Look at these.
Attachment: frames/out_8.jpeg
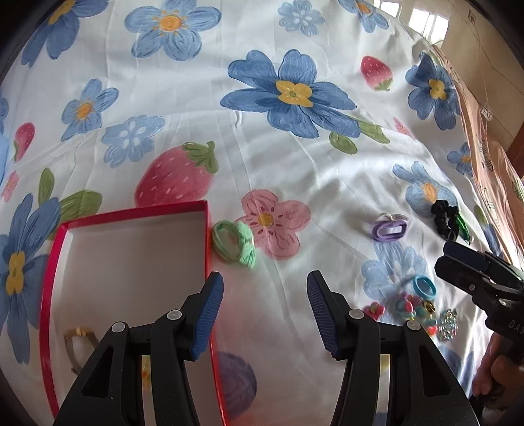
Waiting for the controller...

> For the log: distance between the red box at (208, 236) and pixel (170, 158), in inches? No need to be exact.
6 in
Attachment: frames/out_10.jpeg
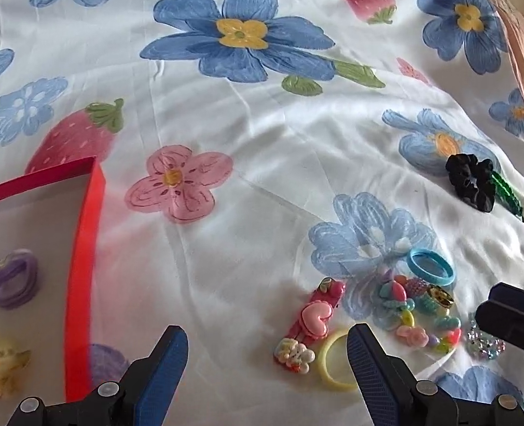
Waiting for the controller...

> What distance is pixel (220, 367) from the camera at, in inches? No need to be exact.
5 in
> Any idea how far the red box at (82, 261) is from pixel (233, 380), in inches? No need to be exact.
4 in
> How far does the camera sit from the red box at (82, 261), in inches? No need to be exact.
6 in
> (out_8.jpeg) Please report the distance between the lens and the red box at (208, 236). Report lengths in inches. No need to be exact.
7 in
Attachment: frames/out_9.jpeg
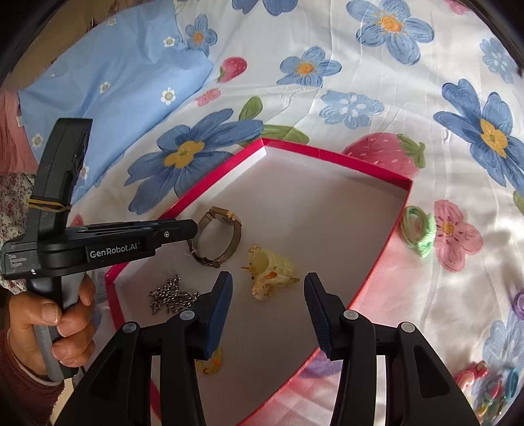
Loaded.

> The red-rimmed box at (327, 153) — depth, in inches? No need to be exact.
8 in
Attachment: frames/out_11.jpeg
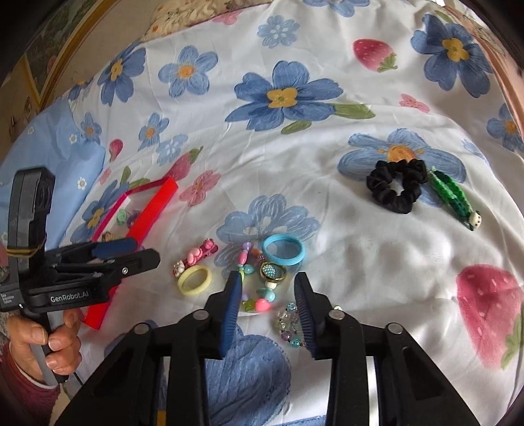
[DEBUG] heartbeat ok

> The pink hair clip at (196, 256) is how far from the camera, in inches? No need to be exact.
8 in
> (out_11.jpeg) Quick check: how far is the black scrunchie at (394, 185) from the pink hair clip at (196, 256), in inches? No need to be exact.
9 in
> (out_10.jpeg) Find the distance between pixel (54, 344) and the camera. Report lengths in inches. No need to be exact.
5 in
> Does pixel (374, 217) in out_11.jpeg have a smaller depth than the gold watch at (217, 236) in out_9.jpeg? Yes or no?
yes
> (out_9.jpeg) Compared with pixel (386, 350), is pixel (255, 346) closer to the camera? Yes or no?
no
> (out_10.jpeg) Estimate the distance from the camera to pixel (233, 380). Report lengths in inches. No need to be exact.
5 in
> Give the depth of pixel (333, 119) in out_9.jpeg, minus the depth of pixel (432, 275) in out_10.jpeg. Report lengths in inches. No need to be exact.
5 in
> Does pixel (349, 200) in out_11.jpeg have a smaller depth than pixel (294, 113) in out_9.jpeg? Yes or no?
yes
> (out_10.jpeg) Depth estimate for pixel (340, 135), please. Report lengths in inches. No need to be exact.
11 in
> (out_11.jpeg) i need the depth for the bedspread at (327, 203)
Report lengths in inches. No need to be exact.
8 in
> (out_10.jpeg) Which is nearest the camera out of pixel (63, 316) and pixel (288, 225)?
pixel (63, 316)
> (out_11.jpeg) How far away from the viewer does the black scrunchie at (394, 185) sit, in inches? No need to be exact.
7 in
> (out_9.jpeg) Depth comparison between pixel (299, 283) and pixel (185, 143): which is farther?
pixel (185, 143)
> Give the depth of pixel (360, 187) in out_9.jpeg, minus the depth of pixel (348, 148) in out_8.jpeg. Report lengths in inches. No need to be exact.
-4 in
